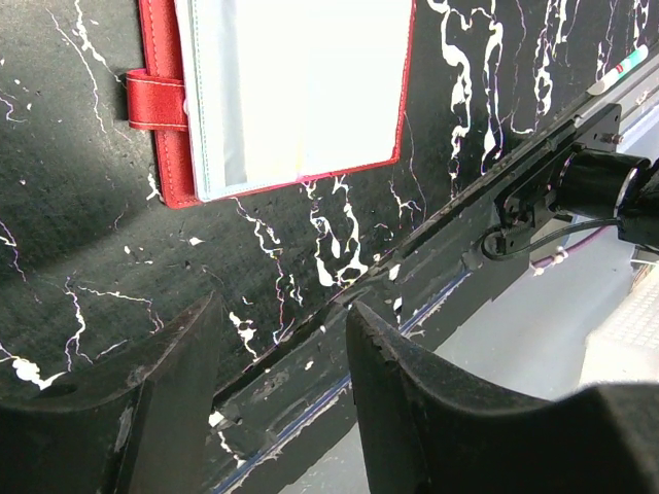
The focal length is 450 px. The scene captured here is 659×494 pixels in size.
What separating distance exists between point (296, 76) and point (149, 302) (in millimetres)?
134

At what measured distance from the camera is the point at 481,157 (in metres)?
0.365

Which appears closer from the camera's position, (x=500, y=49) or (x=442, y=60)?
(x=442, y=60)

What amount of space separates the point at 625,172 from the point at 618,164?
0.011 meters

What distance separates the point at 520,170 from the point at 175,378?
0.389 meters

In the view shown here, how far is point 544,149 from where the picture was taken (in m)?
0.426

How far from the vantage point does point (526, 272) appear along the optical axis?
1.613 feet

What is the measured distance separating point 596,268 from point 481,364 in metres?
0.250

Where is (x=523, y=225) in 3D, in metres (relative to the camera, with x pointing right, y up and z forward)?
(0.178, 0.019, 0.428)

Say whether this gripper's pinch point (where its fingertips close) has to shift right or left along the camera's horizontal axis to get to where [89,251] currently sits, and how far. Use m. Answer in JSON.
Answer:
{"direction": "left", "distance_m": 0.092}

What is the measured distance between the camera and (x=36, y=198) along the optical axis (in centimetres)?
17.0

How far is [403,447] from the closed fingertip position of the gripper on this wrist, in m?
0.078

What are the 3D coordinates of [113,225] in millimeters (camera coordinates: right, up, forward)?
(-98, 10, 194)

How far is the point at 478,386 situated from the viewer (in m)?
0.079

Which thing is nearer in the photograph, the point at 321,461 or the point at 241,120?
the point at 241,120

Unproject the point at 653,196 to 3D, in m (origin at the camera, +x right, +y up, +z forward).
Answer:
(0.251, 0.040, 0.369)

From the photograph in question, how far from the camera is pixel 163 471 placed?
0.266 feet

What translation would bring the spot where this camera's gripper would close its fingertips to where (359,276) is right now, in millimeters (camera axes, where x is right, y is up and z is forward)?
(37, -2, 170)

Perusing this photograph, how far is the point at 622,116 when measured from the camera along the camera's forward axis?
1.671ft

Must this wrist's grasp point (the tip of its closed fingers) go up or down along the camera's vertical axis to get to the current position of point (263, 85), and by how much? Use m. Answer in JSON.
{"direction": "up", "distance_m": 0.094}

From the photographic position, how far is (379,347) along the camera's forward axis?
0.331ft

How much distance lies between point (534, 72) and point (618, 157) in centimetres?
11.5

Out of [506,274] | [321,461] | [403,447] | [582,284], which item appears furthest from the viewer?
[582,284]

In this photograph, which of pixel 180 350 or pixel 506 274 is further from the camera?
pixel 506 274

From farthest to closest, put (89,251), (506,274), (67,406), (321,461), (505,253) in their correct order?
(506,274) > (505,253) > (321,461) > (89,251) > (67,406)

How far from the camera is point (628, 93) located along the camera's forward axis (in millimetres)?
499

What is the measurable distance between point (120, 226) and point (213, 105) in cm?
7.0
